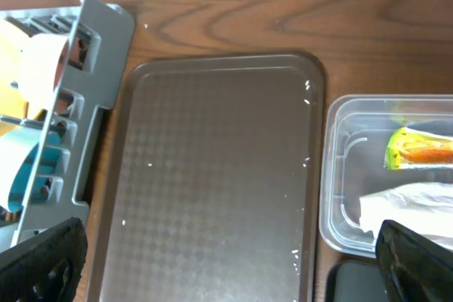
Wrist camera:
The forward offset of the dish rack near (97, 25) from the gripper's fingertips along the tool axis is 0.379 meters.
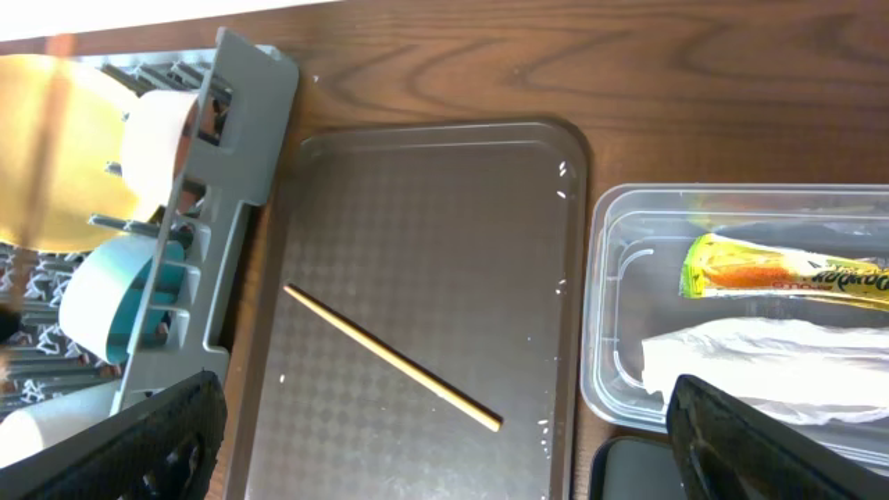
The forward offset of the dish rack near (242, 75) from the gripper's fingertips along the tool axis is 0.379 meters.
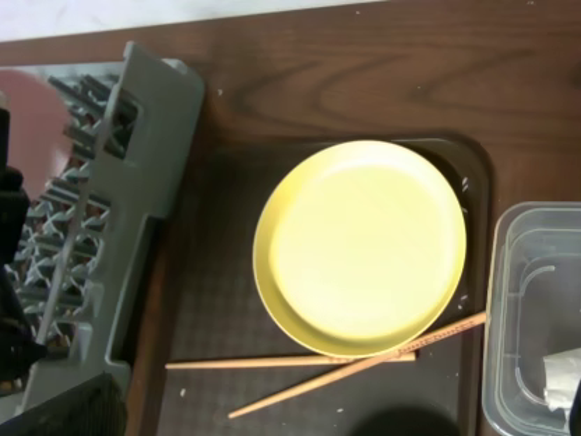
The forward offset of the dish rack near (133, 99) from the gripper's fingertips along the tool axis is 0.365 meters.
